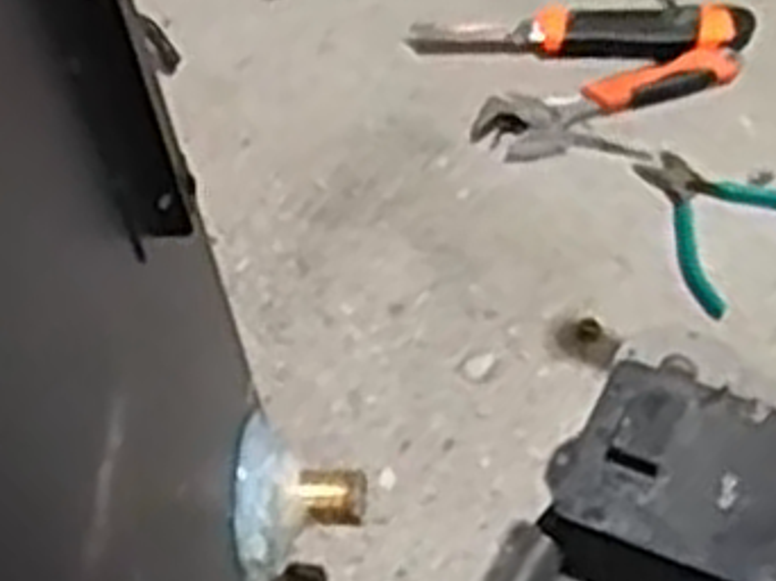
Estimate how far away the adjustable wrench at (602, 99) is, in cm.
101.4
